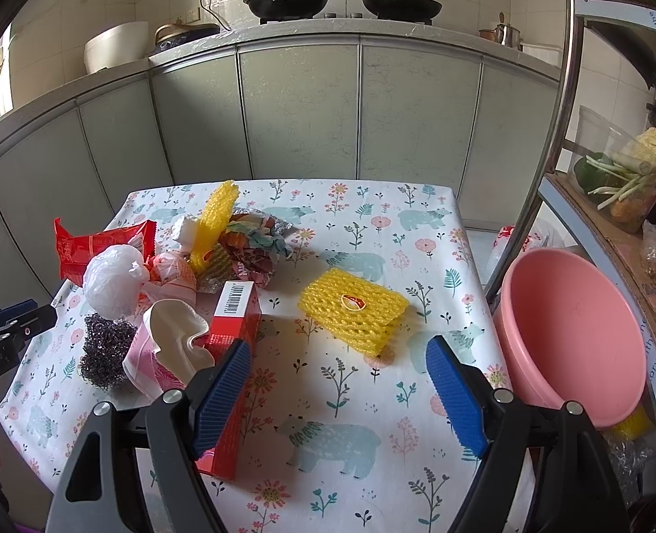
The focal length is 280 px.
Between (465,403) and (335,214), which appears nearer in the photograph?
(465,403)

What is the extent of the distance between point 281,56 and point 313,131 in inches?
11.49

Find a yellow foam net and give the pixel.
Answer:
[352, 314]

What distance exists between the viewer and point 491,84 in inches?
24.77

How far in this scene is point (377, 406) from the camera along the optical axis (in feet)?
0.543

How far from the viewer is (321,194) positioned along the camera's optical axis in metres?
0.347

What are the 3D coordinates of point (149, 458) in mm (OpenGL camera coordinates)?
(-128, -134, -126)

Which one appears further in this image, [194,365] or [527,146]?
[527,146]

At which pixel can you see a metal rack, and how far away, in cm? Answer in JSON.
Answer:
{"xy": [556, 129], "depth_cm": 32.6}

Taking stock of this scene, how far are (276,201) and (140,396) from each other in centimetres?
27.6

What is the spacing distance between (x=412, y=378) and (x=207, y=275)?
0.195m

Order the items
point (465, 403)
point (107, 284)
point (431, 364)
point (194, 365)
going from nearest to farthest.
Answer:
1. point (465, 403)
2. point (431, 364)
3. point (194, 365)
4. point (107, 284)

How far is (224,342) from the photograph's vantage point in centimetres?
15.9

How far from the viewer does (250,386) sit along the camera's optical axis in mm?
179

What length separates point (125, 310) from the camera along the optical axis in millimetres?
172

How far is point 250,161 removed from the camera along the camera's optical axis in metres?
0.950

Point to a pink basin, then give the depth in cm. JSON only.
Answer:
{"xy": [568, 330], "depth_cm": 27.5}

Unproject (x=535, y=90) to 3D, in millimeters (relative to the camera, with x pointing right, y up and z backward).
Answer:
(708, 614, -589)

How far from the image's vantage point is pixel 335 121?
82.4 cm

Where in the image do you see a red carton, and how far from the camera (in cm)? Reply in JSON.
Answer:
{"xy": [236, 325], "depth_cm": 17.0}

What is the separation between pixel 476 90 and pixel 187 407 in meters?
1.005
